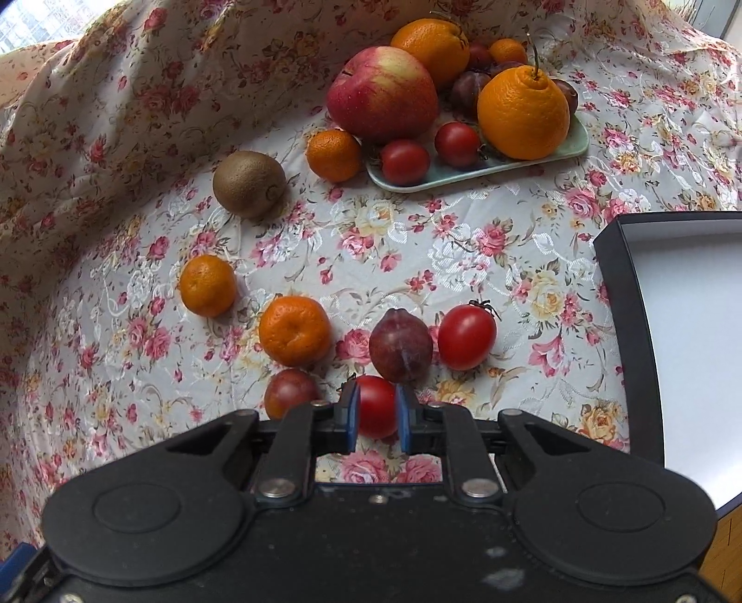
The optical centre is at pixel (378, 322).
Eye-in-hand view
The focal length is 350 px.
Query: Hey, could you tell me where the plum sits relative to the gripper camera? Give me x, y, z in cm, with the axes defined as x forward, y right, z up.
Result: [18.0, 1.1, -2.1]
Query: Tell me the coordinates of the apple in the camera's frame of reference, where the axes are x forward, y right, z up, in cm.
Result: [19.1, 0.1, 13.2]
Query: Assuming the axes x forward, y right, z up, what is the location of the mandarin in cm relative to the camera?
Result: [22.2, -3.2, 10.2]
